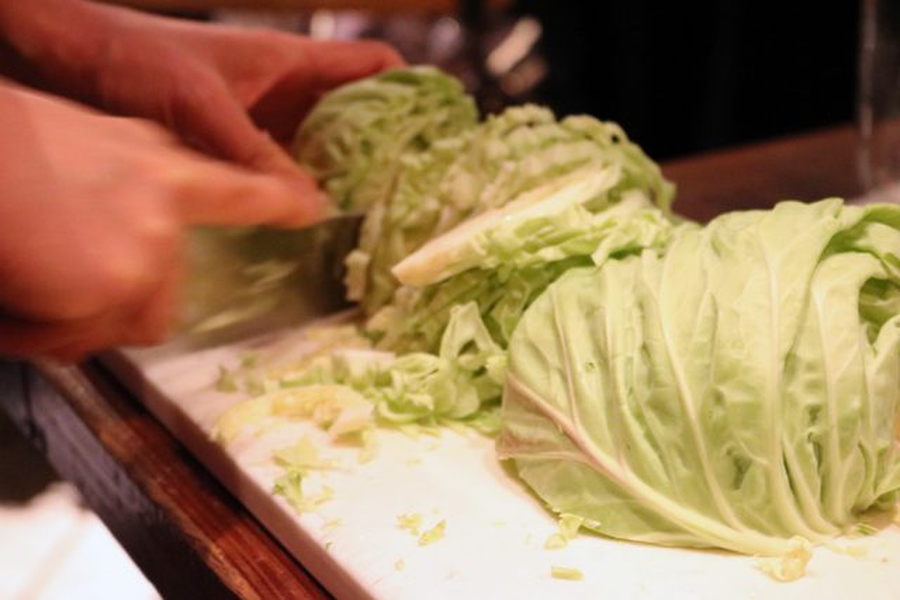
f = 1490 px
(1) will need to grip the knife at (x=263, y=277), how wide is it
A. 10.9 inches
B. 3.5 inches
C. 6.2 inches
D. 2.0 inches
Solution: D
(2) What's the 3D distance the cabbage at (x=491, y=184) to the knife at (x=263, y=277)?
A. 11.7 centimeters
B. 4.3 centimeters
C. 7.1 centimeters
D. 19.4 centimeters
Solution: A
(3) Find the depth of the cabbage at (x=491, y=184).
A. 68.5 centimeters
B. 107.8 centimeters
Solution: A
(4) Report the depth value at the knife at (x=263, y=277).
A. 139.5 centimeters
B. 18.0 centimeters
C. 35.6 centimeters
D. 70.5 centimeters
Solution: D
